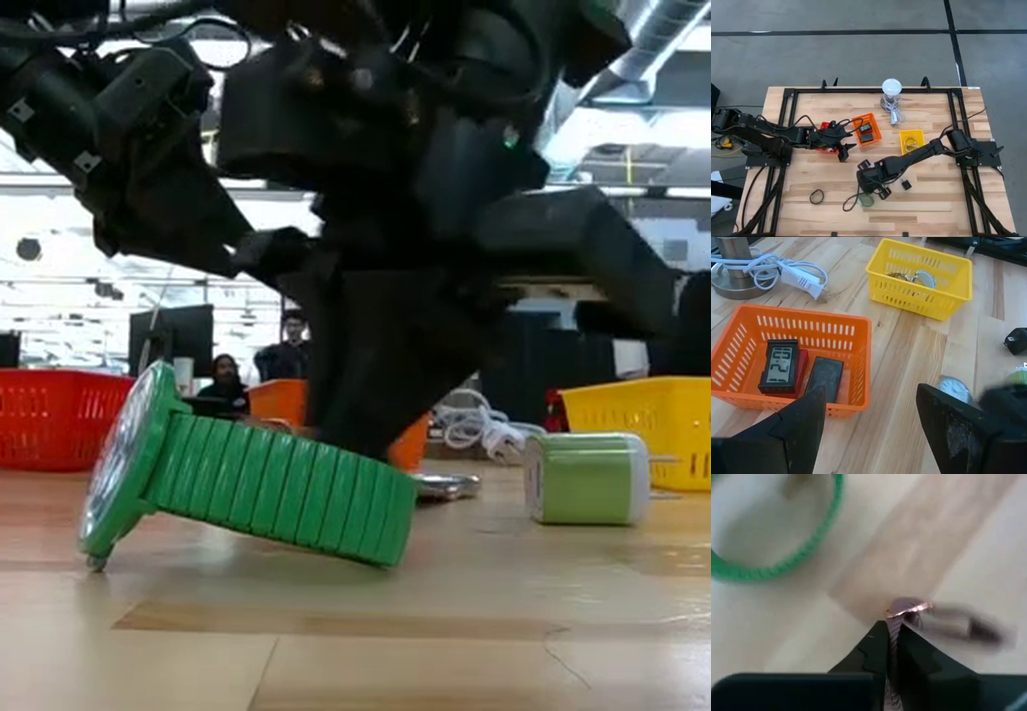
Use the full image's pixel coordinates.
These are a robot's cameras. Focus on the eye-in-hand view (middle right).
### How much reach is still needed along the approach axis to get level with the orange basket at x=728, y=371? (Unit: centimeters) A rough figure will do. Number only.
10

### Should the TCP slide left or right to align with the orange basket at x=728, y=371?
left

